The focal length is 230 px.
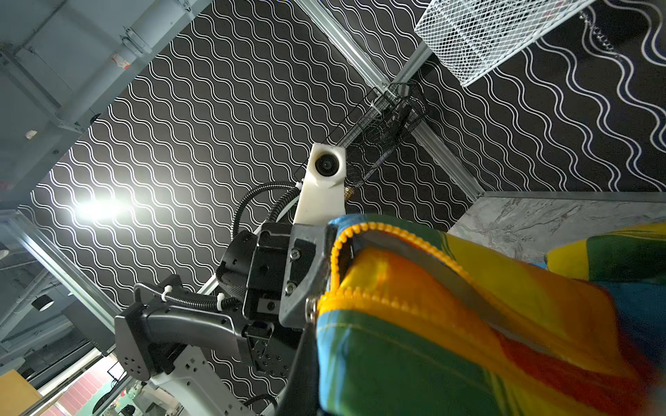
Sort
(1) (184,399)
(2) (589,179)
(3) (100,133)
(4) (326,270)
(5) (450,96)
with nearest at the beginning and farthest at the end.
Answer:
(4) (326,270)
(1) (184,399)
(2) (589,179)
(5) (450,96)
(3) (100,133)

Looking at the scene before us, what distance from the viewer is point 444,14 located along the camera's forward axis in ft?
0.942

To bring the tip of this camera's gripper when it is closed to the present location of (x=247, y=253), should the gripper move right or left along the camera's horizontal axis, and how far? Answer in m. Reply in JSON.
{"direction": "left", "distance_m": 0.076}

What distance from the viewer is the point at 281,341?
0.249 metres

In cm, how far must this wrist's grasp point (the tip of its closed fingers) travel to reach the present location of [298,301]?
4.1

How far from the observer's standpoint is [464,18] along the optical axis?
0.870 feet

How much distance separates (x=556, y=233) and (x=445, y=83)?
14.33 inches

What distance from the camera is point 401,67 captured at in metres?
0.605

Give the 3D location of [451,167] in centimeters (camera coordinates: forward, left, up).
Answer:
(71.9, -40.3, 9.9)

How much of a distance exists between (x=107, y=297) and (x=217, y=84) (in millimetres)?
669

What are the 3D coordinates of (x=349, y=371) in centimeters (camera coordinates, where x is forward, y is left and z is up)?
(7.0, -0.9, -4.8)

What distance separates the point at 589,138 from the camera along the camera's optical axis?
38.6cm

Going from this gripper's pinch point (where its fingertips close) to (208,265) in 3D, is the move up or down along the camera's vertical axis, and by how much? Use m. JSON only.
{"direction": "down", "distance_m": 0.127}

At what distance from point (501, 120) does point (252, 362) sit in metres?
0.616

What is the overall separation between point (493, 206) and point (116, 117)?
105.8 cm

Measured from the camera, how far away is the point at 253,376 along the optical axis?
713mm

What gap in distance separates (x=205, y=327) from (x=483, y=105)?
64.1cm

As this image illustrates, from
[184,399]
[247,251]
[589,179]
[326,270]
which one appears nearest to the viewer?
[326,270]

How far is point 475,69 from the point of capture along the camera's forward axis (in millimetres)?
292

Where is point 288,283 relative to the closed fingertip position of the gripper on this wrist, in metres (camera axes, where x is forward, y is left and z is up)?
(0.063, 0.021, -0.001)

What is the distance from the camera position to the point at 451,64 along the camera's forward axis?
0.318 metres

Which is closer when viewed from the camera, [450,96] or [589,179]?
[589,179]

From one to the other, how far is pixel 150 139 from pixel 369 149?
0.647 m

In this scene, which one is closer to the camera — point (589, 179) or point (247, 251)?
point (247, 251)

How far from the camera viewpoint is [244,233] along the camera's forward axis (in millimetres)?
271

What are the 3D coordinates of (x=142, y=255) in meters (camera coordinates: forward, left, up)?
(0.689, 0.527, -0.149)
